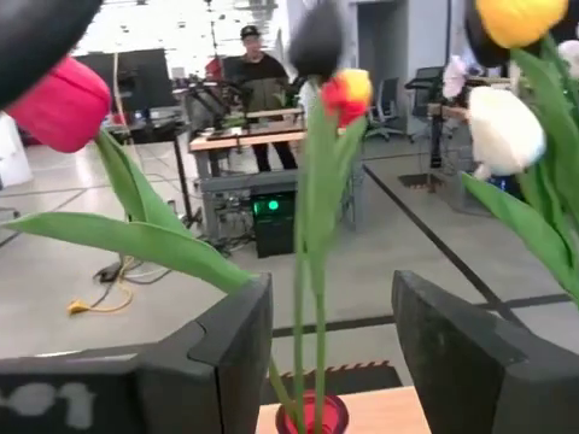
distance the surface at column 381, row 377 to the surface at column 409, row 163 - 3734 mm
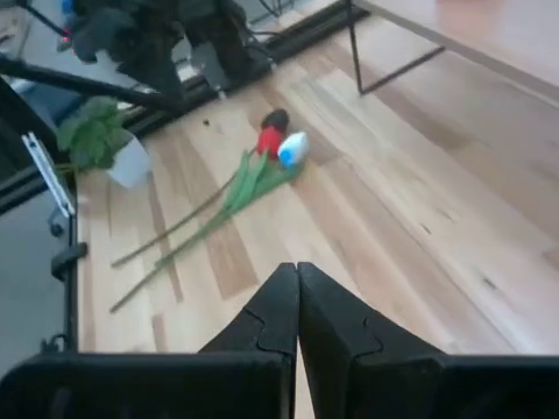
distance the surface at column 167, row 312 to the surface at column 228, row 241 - 111 mm
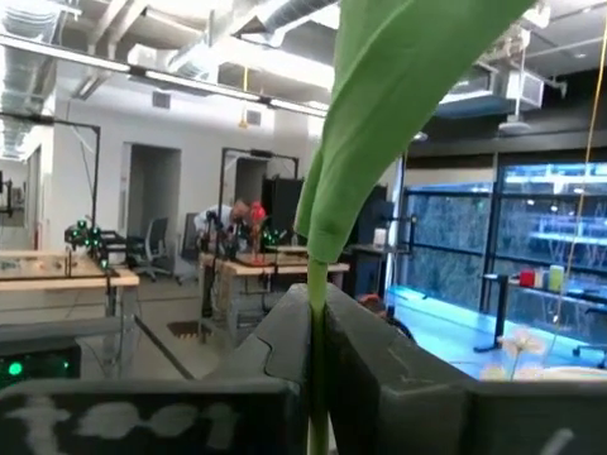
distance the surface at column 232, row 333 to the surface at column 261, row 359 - 3587 mm
